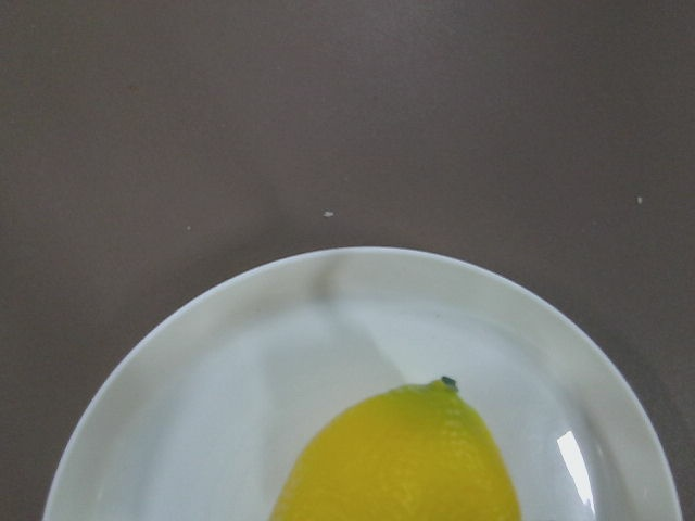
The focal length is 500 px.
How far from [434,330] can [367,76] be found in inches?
3.61

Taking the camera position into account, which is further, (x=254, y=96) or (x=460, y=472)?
(x=254, y=96)

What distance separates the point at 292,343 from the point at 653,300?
12.7cm

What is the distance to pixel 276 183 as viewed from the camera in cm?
17.4

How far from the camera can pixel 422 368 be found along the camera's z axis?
0.166 meters

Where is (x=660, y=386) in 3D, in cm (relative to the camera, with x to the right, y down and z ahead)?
(10.9, 4.3, 17.5)

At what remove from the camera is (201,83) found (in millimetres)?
175

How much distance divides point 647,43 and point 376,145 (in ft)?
0.355

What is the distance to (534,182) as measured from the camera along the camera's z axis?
0.585 ft

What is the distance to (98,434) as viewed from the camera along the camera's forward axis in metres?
0.148

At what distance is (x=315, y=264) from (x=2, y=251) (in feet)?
0.347

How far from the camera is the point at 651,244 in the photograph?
0.179m

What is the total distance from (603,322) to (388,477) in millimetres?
93

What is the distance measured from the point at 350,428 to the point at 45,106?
0.149m

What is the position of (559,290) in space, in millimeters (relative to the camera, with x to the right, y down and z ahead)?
(74, 10, 176)

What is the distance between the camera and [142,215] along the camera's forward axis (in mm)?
171

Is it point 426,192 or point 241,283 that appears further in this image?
point 426,192

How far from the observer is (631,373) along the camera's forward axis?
17.5cm

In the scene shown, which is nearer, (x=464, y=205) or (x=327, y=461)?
(x=327, y=461)

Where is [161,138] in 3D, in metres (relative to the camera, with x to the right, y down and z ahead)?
(-0.064, -0.043, 0.173)

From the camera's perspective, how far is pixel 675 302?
177 mm
